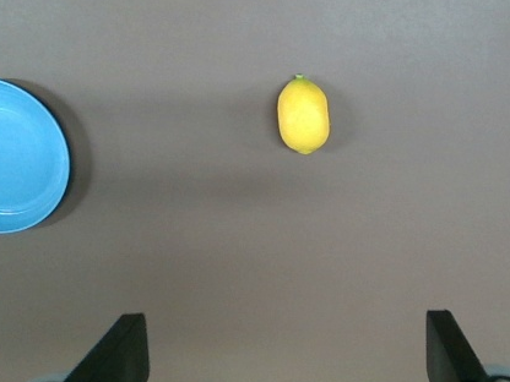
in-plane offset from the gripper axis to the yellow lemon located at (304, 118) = left: 0.002 meters; up: 0.047 meters
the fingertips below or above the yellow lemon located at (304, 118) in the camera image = below
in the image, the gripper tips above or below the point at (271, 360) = above
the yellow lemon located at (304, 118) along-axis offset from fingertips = 0.380 meters
